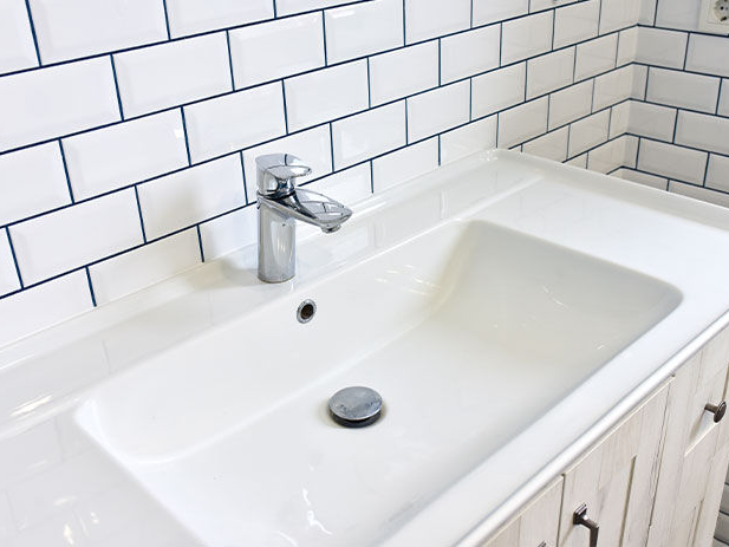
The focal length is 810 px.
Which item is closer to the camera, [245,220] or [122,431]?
[122,431]

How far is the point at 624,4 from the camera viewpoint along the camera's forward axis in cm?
148

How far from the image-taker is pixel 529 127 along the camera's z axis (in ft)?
4.66

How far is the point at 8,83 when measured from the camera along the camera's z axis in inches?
30.8

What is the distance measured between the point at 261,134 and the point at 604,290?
48cm

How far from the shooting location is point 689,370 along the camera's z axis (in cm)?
97

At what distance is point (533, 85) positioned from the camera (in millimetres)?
1388

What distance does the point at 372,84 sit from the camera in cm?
113

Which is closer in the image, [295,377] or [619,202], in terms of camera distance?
[295,377]

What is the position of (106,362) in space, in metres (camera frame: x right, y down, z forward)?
(-0.27, 0.09, 0.86)

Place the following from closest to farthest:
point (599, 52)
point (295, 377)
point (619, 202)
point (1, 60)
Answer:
point (1, 60) → point (295, 377) → point (619, 202) → point (599, 52)

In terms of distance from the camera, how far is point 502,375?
3.39ft

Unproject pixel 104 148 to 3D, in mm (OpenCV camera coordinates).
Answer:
(-280, -135, 877)

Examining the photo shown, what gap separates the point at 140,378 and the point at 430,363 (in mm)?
384

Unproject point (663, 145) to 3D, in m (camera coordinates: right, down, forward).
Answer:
(0.57, -0.24, 1.56)

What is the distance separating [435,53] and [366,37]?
5.6 inches

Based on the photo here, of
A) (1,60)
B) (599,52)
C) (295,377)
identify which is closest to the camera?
(1,60)

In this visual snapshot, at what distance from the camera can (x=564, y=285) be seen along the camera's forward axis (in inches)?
43.2

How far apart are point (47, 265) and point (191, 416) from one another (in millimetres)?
227

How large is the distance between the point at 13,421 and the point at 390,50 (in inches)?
27.0

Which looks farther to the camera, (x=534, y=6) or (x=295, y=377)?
(x=534, y=6)

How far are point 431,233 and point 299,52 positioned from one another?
0.31 m

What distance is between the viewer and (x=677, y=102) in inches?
59.2
